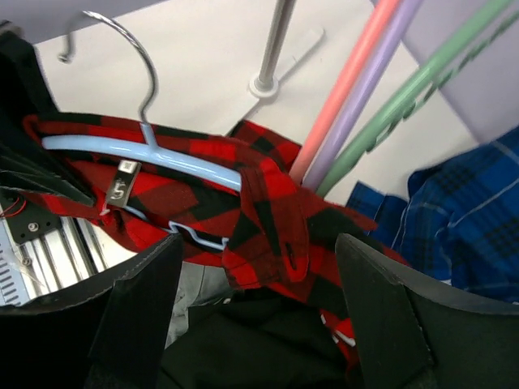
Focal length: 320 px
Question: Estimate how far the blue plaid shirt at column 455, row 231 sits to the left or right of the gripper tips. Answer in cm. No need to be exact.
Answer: Estimate: 25 cm right.

